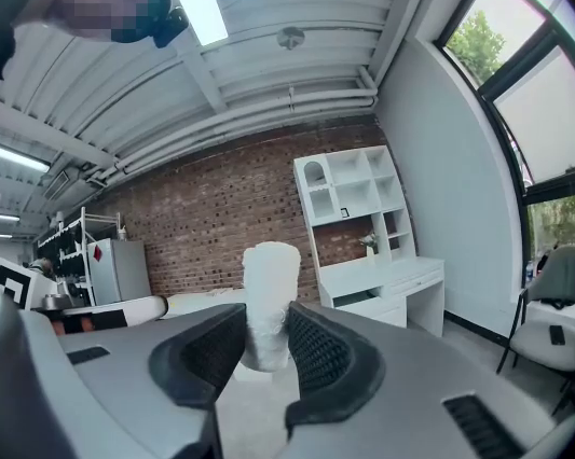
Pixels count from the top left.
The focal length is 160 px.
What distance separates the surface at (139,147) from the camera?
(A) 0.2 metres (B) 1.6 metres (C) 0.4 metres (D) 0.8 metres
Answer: (B)
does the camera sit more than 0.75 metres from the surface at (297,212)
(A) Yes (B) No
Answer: (A)
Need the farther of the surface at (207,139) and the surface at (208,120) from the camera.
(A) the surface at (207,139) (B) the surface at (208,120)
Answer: (A)
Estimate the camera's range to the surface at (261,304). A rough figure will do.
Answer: 0.1 metres
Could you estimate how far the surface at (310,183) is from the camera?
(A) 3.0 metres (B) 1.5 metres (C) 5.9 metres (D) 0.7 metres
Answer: (B)
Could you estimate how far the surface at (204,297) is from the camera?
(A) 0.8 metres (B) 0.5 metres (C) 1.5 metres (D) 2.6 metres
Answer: (C)
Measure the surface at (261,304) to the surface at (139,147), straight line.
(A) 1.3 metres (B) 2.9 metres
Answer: (B)
